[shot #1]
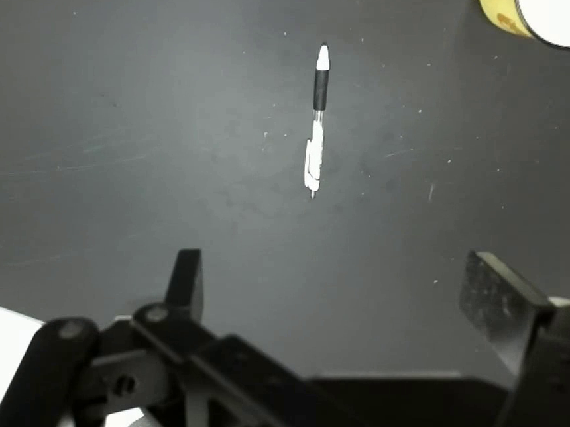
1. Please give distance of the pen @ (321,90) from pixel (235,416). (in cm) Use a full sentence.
In the real scene, the pen @ (321,90) and pixel (235,416) are separated by 38 cm, point to point.
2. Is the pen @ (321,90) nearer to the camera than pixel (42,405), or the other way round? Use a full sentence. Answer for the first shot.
Looking at pixel (42,405) and the pen @ (321,90), what sits nearer the lens is pixel (42,405).
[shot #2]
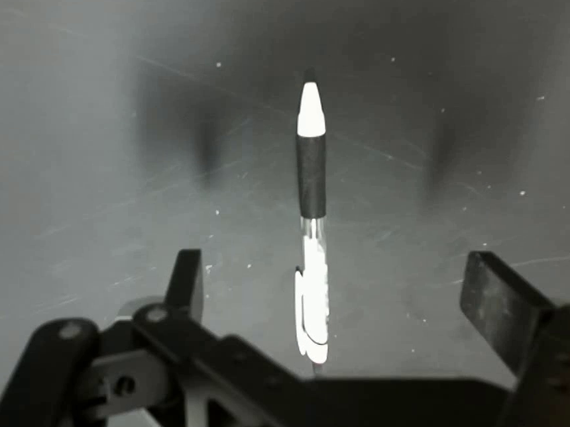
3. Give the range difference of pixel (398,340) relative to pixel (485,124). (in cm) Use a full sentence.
Pixel (398,340) is more remote from the camera than pixel (485,124) by 4 cm.
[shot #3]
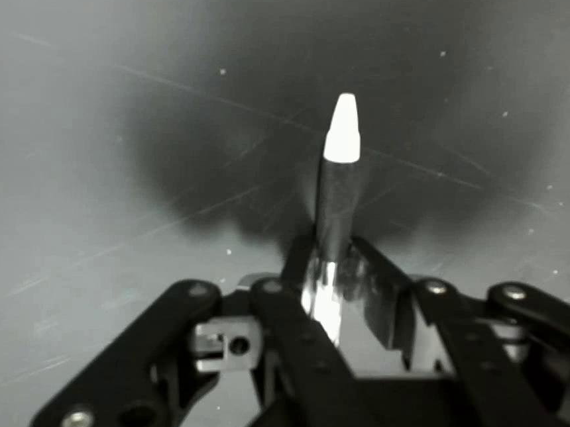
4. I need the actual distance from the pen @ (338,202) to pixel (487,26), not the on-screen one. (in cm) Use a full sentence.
Between the pen @ (338,202) and pixel (487,26), the distance is 7 cm.
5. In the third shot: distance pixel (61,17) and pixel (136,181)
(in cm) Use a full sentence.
Going straight from pixel (61,17) to pixel (136,181) covers 5 cm.
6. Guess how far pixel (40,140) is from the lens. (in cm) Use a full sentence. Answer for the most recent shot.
The estimated depth of pixel (40,140) from the camera is 15 cm.
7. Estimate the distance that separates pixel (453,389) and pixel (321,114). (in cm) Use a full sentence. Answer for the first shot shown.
Going straight from pixel (453,389) to pixel (321,114) covers 37 cm.
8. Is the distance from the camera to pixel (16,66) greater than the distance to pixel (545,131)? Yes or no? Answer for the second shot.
No
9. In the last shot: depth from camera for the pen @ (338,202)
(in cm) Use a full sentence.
The range from the camera to the pen @ (338,202) is 16 cm.
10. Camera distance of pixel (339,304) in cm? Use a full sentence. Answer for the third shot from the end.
The depth at pixel (339,304) is 53 cm.
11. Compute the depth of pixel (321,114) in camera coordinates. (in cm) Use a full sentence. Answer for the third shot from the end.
The distance from the camera to pixel (321,114) is 44 cm.
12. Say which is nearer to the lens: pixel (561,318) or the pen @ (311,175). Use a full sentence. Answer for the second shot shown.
In the comparison between pixel (561,318) and the pen @ (311,175), the closer to the camera is pixel (561,318).
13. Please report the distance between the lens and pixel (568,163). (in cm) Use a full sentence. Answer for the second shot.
In camera coordinates, pixel (568,163) has a depth of 21 cm.
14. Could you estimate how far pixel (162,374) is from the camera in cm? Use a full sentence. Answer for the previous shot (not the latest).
Judging by eye, pixel (162,374) is 11 cm from the camera.
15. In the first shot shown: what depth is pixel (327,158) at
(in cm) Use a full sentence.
Judging by eye, pixel (327,158) is 46 cm from the camera.
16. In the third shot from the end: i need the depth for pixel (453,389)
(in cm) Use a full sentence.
Pixel (453,389) lies at roughly 10 cm from the camera.
